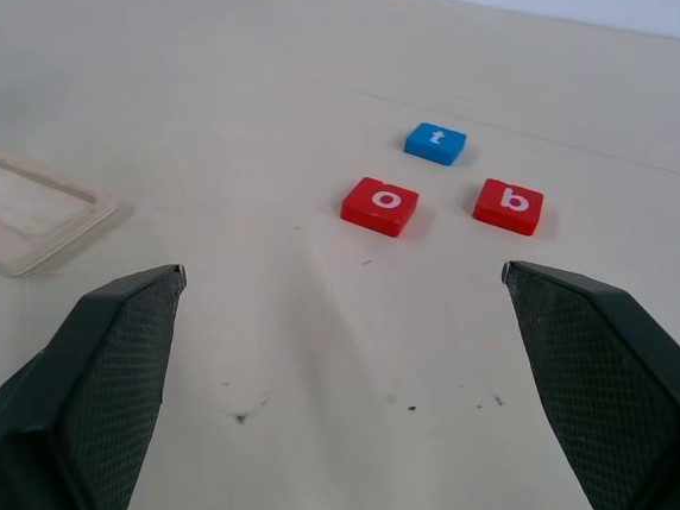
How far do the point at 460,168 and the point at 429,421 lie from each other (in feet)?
0.567

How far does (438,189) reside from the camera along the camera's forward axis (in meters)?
0.275

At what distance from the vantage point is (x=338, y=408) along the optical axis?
0.573ft

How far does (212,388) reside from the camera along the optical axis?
0.175m

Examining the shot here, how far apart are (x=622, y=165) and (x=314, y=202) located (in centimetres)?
20.5

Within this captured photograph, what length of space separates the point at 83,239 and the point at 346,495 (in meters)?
0.171

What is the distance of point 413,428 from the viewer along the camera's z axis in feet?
0.550

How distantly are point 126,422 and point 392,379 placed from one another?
0.125m

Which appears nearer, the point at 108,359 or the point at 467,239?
the point at 108,359

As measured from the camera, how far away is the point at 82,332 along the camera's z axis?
6.5cm

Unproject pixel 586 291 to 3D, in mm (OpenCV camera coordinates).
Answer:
(39, 6, 76)

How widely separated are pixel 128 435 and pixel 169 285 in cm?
3.1

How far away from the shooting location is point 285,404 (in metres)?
0.174

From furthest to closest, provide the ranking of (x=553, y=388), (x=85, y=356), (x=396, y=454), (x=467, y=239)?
(x=467, y=239)
(x=396, y=454)
(x=553, y=388)
(x=85, y=356)

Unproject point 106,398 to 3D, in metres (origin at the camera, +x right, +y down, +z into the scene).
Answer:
(-0.033, 0.021, 0.065)

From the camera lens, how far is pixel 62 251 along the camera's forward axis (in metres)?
0.219

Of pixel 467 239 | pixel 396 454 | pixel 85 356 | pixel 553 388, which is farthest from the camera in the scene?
pixel 467 239

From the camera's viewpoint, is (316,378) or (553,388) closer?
(553,388)

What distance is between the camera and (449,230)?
252 mm

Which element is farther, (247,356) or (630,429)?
(247,356)

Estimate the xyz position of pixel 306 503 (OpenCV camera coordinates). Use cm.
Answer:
(-1.1, 7.9, 14.8)

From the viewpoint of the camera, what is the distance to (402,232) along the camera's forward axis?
0.247 meters
